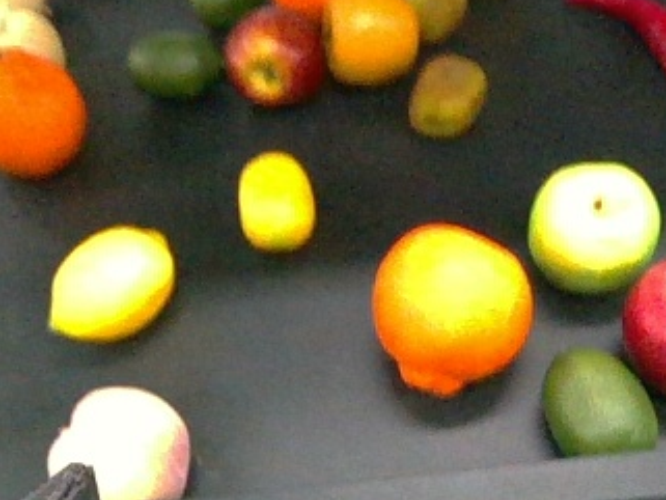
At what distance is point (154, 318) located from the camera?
0.585 metres

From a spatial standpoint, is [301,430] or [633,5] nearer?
[301,430]

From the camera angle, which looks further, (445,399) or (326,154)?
(326,154)

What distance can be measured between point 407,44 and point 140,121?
238 millimetres

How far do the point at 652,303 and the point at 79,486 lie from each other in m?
0.437

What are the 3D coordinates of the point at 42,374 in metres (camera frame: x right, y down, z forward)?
(-0.199, 0.086, 0.569)

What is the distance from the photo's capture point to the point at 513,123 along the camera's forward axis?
2.207 ft

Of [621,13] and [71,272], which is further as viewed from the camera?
[621,13]

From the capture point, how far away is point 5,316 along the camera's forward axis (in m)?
0.605

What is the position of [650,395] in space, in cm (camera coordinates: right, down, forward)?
(19.6, 9.0, 49.8)

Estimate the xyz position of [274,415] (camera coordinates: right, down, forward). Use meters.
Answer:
(-0.037, 0.106, 0.523)

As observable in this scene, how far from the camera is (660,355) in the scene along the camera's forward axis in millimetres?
465

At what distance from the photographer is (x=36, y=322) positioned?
59.8 centimetres

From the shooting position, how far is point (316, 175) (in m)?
0.660

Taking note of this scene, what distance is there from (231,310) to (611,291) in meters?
0.261

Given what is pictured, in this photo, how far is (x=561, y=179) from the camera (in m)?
0.550

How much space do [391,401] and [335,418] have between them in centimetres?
3.7

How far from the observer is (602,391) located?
1.517 feet

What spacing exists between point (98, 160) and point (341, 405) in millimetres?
319

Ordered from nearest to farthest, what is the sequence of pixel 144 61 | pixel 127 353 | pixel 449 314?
pixel 449 314 → pixel 127 353 → pixel 144 61

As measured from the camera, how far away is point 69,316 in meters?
0.546

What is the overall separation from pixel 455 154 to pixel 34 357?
349 mm

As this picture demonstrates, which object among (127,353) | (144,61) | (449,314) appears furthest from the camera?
(144,61)
